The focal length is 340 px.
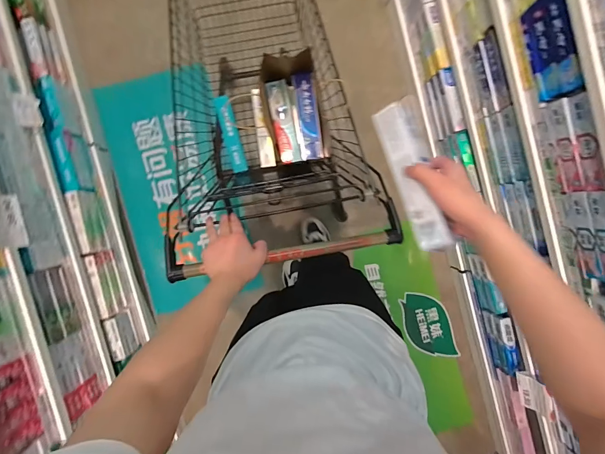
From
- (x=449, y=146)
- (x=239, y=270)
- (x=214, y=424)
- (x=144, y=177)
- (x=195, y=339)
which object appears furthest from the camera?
(x=144, y=177)

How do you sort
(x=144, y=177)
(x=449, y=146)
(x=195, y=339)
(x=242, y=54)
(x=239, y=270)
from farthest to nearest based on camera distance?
(x=144, y=177)
(x=449, y=146)
(x=242, y=54)
(x=239, y=270)
(x=195, y=339)

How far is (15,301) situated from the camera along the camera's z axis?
2.933 feet

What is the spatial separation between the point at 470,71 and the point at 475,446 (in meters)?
1.657

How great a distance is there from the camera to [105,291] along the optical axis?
48.96 inches

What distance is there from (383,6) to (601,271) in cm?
134.9

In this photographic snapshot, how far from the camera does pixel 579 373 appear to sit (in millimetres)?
350

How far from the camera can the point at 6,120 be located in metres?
1.042

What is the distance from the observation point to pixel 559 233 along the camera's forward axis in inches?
36.64

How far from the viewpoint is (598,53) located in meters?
0.706

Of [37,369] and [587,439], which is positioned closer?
[587,439]

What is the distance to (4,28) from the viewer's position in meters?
1.137

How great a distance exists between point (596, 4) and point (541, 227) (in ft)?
1.827

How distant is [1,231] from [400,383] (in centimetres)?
103.7

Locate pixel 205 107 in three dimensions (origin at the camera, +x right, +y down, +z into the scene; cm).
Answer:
(-29.3, -36.2, 103.0)

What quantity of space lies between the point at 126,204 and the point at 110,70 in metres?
0.579

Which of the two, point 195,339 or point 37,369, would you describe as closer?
point 195,339

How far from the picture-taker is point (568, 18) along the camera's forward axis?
0.754 m

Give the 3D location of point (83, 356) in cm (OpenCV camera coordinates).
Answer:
(-69.8, 41.3, 108.5)

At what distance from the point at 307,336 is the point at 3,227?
0.881 m

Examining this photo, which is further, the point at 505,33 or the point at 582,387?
the point at 505,33

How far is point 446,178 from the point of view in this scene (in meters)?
0.454

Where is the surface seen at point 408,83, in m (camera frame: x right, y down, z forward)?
(0.489, -0.661, 1.568)
